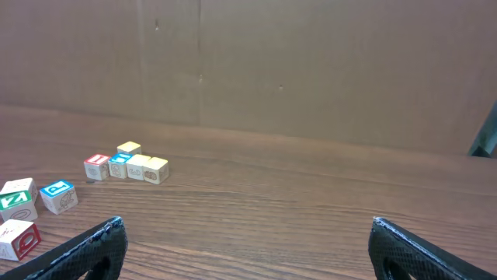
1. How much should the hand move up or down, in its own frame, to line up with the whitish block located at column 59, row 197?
down: 14 cm
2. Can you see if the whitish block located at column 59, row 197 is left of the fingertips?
yes
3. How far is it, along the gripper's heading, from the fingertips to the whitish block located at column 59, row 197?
20 cm
